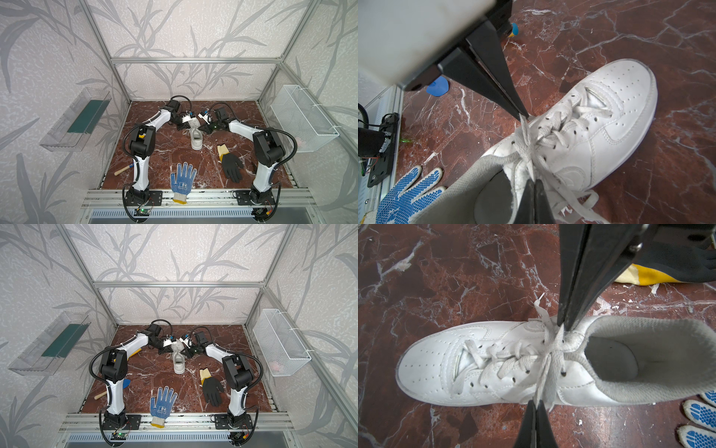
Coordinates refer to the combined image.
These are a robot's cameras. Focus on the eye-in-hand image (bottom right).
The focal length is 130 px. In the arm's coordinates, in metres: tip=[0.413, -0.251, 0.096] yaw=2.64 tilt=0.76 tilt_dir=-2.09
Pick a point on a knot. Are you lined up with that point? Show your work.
Knot: pixel (552, 350)
Going straight down, the gripper lands at: (533, 393)
Offset right in the picture: about 0.011 m
Offset up in the picture: about 0.037 m
Picture right, in the arm's axes = (cos(yaw), sin(yaw)) = (cos(2.64), sin(2.64)) = (-0.877, 0.481)
Picture up, in the arm's axes = (-sin(yaw), cos(yaw)) = (-0.481, -0.877)
Move = offset right * picture right + offset up * picture up = 0.011 * (-0.877, 0.481) + 0.037 * (-0.481, -0.877) = (-0.027, -0.027) m
Goal = tip + move = (0.413, -0.251) + (-0.027, -0.027) = (0.386, -0.278) m
Length of the move = sqrt((-0.027)^2 + (-0.027)^2) = 0.038 m
Lined up (within 0.02 m)? 0.038 >= 0.02, so no
